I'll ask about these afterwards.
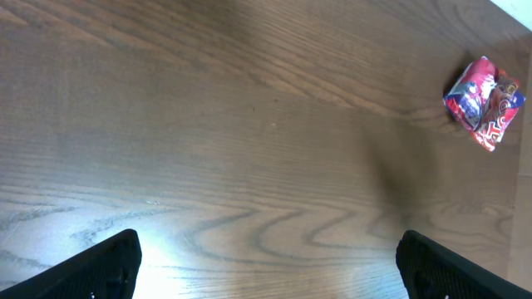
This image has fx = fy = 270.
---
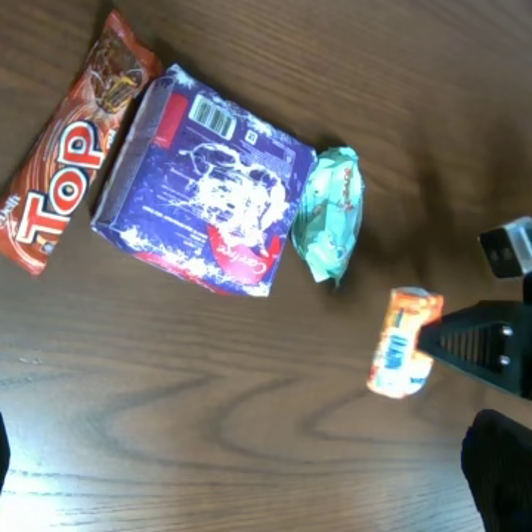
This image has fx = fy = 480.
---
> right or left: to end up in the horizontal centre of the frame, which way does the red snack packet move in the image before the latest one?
Left
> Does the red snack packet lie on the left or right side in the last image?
Left
